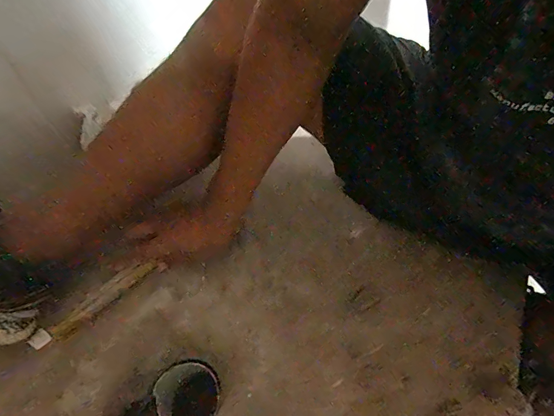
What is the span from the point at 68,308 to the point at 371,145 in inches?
17.38

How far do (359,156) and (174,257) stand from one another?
291 millimetres

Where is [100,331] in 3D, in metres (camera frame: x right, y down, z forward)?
(-0.218, 0.154, 0.429)

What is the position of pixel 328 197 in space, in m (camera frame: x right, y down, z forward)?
(0.076, -0.014, 0.489)

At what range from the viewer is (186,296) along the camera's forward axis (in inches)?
18.47

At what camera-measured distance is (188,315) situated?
46.6 cm

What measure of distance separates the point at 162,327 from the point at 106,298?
0.080 meters

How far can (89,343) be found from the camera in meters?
0.423

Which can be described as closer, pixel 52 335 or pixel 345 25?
pixel 345 25

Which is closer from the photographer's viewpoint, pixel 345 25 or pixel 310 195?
pixel 345 25

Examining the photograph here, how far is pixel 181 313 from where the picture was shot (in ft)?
1.523

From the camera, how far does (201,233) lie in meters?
0.465

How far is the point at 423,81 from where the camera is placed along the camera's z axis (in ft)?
1.421

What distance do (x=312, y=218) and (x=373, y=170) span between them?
11.3 centimetres

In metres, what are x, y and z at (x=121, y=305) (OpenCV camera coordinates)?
(-0.198, 0.125, 0.442)

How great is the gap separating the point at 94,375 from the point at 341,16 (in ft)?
1.633

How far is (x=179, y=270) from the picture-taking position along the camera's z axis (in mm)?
467

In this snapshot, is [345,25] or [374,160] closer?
[345,25]

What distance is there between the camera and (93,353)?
0.422 metres

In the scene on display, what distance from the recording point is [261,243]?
1.603 ft

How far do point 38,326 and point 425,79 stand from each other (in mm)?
561
